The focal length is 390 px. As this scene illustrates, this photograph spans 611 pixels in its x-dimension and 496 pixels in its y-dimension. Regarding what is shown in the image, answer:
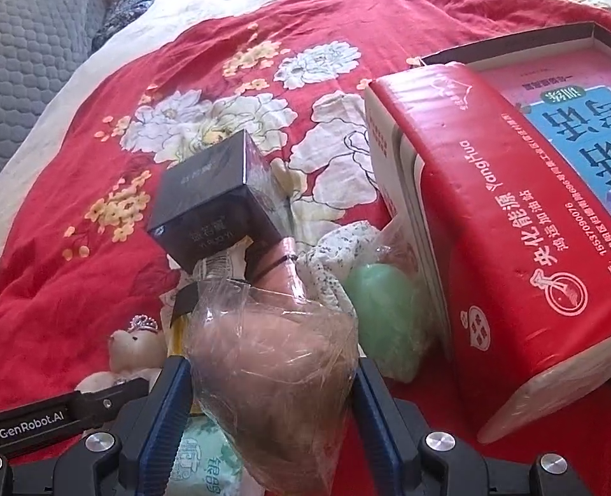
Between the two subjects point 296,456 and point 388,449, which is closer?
point 388,449

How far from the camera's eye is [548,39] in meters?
0.29

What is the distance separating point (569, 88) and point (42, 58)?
1.26 metres

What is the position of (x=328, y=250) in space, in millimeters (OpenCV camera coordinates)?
(10, 1, 171)

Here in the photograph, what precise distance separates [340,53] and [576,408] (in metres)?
0.42

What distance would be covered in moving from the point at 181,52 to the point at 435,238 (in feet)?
1.96

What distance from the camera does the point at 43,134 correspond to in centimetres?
66.0

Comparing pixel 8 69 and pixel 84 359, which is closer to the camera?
pixel 84 359

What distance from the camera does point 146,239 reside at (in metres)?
0.33

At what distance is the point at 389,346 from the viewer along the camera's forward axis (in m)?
0.17

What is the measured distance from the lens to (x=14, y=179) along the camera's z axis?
0.58m

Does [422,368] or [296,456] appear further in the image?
[422,368]

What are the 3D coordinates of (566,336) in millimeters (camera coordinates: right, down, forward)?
(79, 25, 97)

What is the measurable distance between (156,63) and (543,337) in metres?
0.68

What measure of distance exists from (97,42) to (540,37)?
136.2 cm

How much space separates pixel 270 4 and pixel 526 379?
2.231 feet

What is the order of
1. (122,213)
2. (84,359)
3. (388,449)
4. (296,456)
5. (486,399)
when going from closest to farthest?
(388,449)
(296,456)
(486,399)
(84,359)
(122,213)

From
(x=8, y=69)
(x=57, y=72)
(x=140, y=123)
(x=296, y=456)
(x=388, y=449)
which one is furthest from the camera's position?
(x=57, y=72)

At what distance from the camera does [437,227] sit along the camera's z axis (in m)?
0.15

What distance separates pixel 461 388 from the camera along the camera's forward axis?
0.16 m

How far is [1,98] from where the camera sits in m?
0.71

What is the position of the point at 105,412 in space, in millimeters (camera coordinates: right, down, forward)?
(-102, 85, 171)

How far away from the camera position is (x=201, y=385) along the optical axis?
0.10 m
